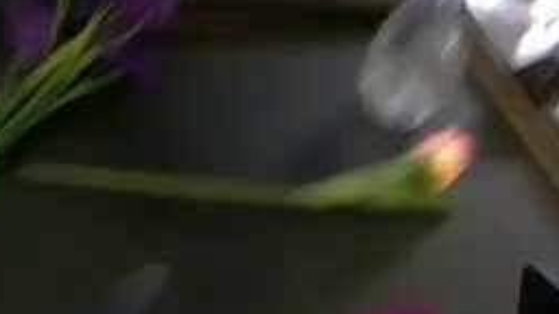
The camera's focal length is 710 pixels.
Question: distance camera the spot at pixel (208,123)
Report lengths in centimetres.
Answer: Roughly 52.9 centimetres from the viewpoint.

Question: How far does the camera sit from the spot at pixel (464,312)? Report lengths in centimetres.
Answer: About 44.9 centimetres from the camera.

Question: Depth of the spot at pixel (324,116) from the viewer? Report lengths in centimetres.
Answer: Around 56.0 centimetres.

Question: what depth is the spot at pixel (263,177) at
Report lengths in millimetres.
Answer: It's 499 millimetres away.

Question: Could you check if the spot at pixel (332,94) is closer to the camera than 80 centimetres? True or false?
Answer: true

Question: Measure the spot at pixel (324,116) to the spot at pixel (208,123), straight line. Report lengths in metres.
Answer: 0.093 metres

